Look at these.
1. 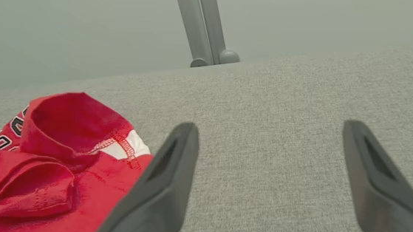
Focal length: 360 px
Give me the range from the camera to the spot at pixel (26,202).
The depth is 9.6 in.
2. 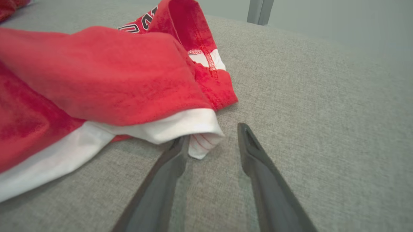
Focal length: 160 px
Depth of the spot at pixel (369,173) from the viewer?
I'd estimate 4.2 in.
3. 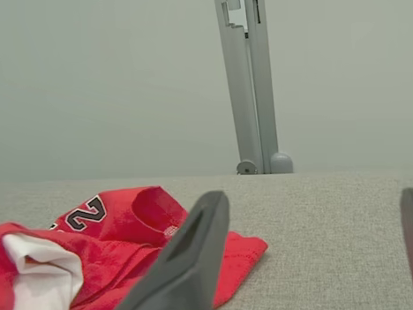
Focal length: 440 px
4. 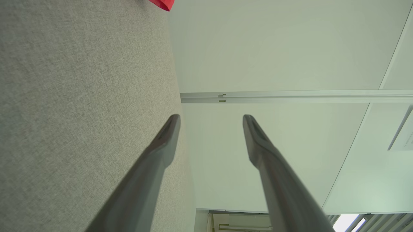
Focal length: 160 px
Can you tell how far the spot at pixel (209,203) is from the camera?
The depth is 46.9 in.
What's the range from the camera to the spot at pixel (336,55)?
About 25.4 in from the camera.
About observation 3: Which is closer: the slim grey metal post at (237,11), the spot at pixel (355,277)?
The spot at pixel (355,277) is closer.
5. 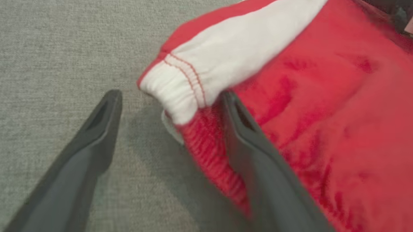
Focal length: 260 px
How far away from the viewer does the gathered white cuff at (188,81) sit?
3.6 in or so.
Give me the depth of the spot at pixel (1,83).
Close to 4.1 in.
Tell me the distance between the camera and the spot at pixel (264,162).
Looks like 3.1 in.
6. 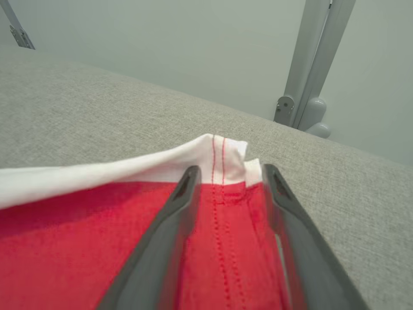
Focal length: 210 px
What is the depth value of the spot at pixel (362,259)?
3.6 in from the camera.
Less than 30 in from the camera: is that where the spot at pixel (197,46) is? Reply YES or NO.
YES
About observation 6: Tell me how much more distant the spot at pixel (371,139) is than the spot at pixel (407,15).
It's 5.3 in farther away.
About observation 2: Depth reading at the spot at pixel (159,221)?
Roughly 2.4 in.
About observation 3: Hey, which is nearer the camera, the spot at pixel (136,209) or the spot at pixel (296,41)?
The spot at pixel (136,209), by the look of it.
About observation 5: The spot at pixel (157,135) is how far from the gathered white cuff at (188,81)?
Estimated: 1.5 in.
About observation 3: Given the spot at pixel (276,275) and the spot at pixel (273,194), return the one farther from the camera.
The spot at pixel (273,194) is further.
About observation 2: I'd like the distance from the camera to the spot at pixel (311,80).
Estimated at 6.5 in.
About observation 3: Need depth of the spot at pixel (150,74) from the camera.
Roughly 29.5 in.
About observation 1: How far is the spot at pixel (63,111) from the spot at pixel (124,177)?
Looks like 2.9 in.
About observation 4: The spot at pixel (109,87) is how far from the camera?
It's about 7.1 in away.
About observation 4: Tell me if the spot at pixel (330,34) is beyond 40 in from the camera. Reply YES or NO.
NO
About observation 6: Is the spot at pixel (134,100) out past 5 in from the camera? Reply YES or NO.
YES
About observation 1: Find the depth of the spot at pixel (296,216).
I'd estimate 8.5 in.
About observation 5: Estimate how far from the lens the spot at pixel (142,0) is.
The camera is 6.9 in from the spot at pixel (142,0).
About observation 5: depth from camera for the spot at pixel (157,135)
Around 4.7 in.
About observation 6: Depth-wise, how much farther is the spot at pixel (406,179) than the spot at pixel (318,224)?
Close to 0.9 in.
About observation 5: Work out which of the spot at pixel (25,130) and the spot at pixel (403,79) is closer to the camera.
I'd say the spot at pixel (25,130).
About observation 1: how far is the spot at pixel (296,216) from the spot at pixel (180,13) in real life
Close to 21.5 in.
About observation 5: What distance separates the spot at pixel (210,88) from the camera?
3.8 in or so.
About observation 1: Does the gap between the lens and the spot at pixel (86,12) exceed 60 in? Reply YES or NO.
NO
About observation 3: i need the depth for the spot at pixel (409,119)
26.5 in or so.
